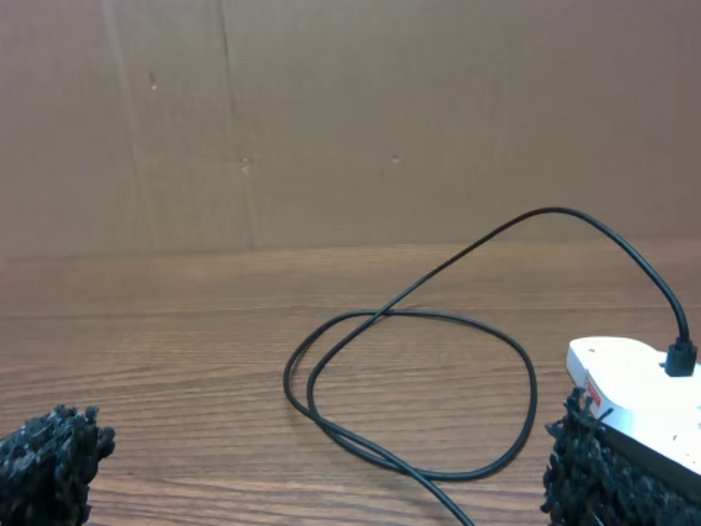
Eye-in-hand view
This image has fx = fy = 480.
Which object lies further away from the lens, the spot at pixel <368, 171> or the spot at pixel <692, 428>?
The spot at pixel <368, 171> is further.
Please tell me the depth of the spot at pixel <187, 216> as seen from the camera. Round it.
About 0.64m.
Given the spot at pixel <21, 466> and the spot at pixel <497, 159>, return the one closer to the camera.
Looks like the spot at pixel <21, 466>.
Depth-wise, which is further back, the spot at pixel <46, 203> or the spot at pixel <615, 491>?
The spot at pixel <46, 203> is farther.
If you stretched a string from the spot at pixel <497, 159> straight to the spot at pixel <187, 216>, how long would it be? Round it.
Around 0.41m, point to point.
